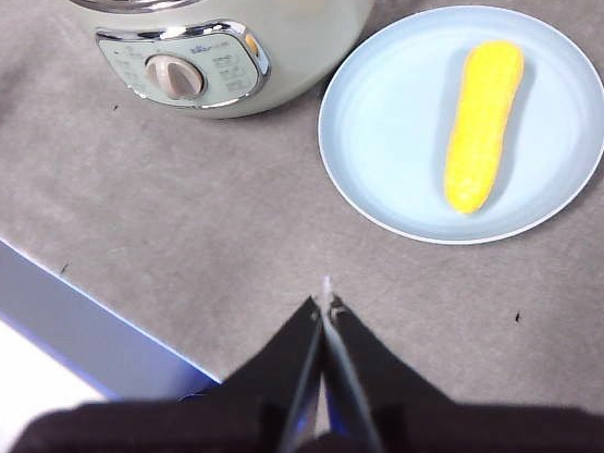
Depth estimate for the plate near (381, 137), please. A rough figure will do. 38 centimetres
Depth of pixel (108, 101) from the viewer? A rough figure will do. 47 centimetres
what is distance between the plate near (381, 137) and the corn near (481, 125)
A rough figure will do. 8 centimetres
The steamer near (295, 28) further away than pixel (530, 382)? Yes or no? yes
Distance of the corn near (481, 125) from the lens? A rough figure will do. 33 centimetres
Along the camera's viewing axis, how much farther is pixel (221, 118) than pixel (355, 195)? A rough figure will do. 6 centimetres
